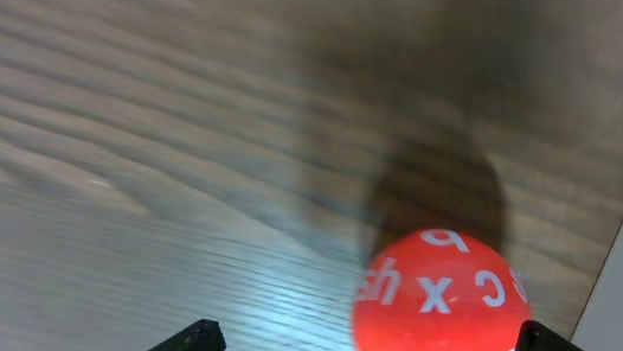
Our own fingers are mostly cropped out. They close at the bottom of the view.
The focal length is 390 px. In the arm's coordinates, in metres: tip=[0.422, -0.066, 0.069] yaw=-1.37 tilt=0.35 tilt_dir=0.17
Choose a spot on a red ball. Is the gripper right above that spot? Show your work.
Red ball: at (442, 310)
Spot straight below the gripper: (358, 298)
Offset right in the image ~ 0.024 m
Offset up in the image ~ 0.002 m
Image right, in the arm's axes = (cos(yaw), sin(yaw)) = (cos(-1.37), sin(-1.37)) = (0.199, -0.980)
Image up, in the arm's axes = (-sin(yaw), cos(yaw)) = (0.980, 0.199)
Move = offset right * image right + offset up * image up = 0.024 * (0.199, -0.980) + 0.002 * (0.980, 0.199) = (0.007, -0.023) m
New position = tip + move = (0.422, -0.066) + (0.007, -0.023) = (0.429, -0.089) m
Length of the move = sqrt(0.007**2 + (-0.023)**2) = 0.024 m
Lined up (within 0.02 m)? 0.024 >= 0.02, so no
